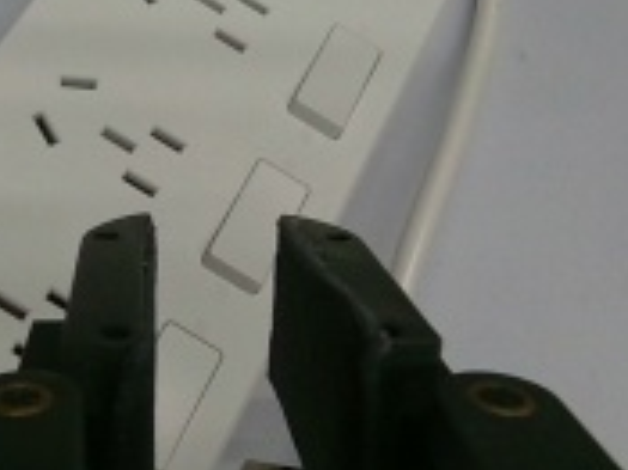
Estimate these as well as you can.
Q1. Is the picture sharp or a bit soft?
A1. It is a bit soft, with blurry fine detail.

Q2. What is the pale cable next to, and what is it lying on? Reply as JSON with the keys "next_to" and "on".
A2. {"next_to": "white power strip", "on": "light surface"}

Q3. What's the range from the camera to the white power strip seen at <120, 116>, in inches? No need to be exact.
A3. About 7 inches

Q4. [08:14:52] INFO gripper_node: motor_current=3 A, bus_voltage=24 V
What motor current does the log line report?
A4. 3 A

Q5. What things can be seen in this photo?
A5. A white power strip with switches and socket slots, a pale cable, a dark two-jawed gripper and a plain light surface.

